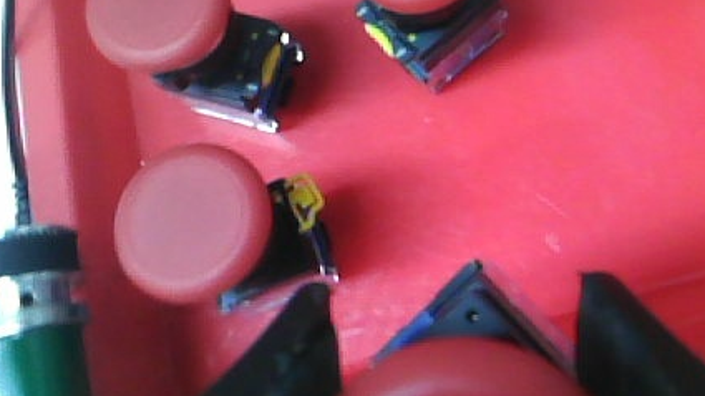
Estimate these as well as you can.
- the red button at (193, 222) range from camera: 19.6 cm
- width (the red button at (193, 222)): 3.8 cm
